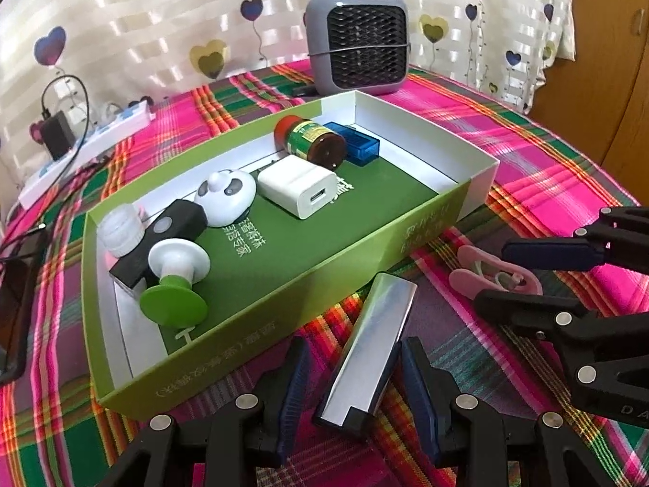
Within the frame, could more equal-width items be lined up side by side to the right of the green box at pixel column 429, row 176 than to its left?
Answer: no
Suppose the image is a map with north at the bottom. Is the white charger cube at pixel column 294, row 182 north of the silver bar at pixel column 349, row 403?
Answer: no
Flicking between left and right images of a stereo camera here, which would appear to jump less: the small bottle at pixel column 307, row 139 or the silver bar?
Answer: the small bottle
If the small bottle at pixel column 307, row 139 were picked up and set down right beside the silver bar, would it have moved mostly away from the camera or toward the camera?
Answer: toward the camera
